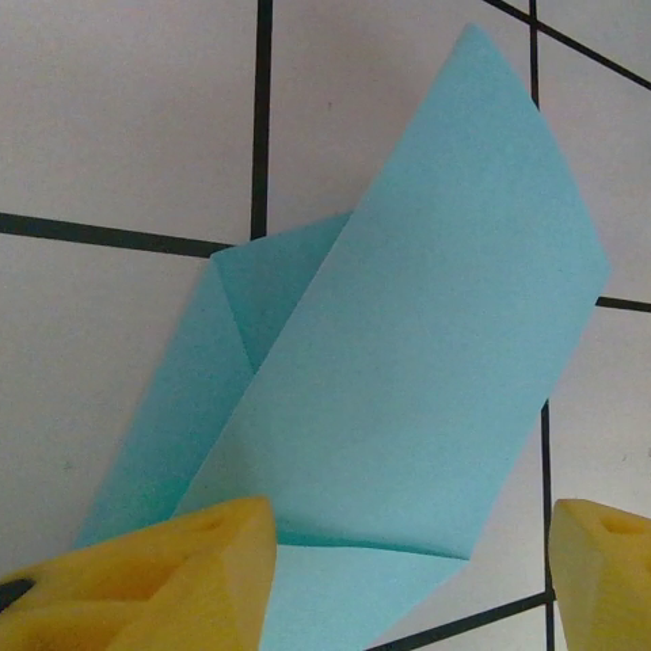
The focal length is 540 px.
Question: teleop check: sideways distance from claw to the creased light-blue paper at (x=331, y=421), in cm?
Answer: left 1.8

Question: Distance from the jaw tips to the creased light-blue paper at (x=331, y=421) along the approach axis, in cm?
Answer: 3.1

